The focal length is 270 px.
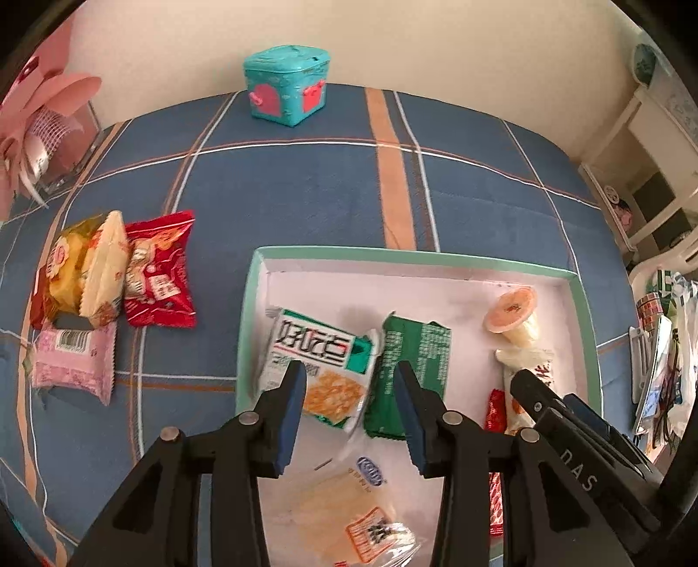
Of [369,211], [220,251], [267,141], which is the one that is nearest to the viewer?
[220,251]

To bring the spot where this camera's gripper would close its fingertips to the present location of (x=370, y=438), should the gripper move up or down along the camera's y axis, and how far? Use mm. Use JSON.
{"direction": "down", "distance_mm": 53}

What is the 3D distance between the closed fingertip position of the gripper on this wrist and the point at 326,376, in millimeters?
16

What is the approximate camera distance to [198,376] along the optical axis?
6.17 inches

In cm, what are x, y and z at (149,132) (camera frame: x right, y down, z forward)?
(-27.3, -23.0, 23.8)

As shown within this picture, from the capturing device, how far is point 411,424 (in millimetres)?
84

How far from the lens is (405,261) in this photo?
0.591 ft

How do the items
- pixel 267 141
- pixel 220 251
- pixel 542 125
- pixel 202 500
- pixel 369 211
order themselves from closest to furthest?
pixel 202 500, pixel 220 251, pixel 369 211, pixel 267 141, pixel 542 125

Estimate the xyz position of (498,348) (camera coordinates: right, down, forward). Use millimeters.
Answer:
(117, 38, 184)

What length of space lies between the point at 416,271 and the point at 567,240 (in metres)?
0.231

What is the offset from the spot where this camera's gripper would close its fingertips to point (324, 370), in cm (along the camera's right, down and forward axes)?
(-1.3, 0.4, 1.1)

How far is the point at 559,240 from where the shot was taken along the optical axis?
0.786 ft

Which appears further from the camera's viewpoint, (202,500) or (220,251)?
(220,251)

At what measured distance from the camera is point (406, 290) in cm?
19.2

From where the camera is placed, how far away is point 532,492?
0.139 feet

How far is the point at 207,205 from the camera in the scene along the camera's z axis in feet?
0.656

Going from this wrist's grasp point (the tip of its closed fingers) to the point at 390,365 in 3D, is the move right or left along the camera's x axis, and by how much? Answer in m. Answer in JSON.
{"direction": "right", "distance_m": 0.024}

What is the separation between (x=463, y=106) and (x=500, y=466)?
46.9cm

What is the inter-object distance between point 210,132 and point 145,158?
0.087 meters

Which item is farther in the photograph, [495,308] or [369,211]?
[369,211]

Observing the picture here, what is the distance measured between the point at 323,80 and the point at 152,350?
1.030 ft

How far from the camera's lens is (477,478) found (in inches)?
1.99

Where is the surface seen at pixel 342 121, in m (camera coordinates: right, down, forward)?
(-0.006, -0.205, 0.260)

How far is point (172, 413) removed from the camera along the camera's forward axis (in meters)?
0.145

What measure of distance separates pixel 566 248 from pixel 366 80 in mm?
353

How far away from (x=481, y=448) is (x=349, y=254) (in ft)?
0.450

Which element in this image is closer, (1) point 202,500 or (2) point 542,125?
(1) point 202,500
